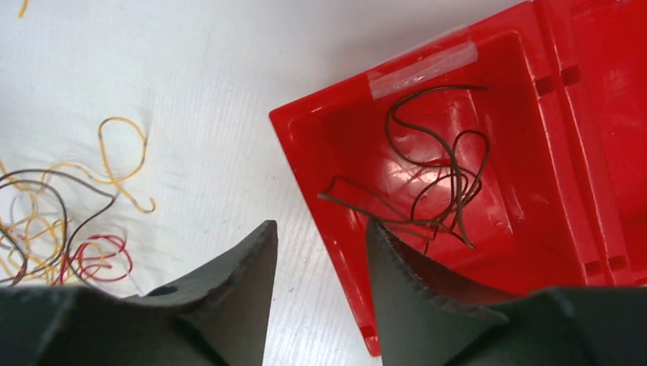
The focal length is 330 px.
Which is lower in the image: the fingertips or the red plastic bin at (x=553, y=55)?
the fingertips
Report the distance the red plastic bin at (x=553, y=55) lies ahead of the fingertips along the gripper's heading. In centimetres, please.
4
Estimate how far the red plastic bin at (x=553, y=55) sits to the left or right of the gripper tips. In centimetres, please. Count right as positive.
10
